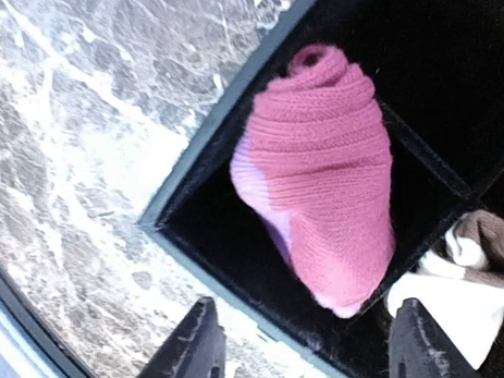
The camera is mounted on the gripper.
[request] How far off are the gripper fingertips from the magenta sock?
a: 2 in
b: 7 in
c: 4 in
d: 13 in
[reply] a
